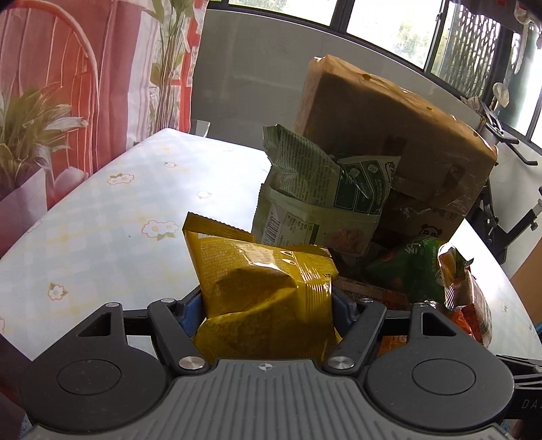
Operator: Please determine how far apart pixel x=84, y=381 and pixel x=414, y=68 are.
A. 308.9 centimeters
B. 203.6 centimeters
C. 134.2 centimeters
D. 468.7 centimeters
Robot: B
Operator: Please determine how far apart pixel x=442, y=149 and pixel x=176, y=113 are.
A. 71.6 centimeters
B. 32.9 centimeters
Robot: A
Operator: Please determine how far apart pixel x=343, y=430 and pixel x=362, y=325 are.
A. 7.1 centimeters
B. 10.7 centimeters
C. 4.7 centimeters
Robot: C
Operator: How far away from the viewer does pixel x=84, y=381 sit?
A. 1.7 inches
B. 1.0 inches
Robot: A
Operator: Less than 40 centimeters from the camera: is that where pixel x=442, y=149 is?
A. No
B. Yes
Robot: B
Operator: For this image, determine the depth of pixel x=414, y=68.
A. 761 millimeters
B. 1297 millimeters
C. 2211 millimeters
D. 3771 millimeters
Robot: B
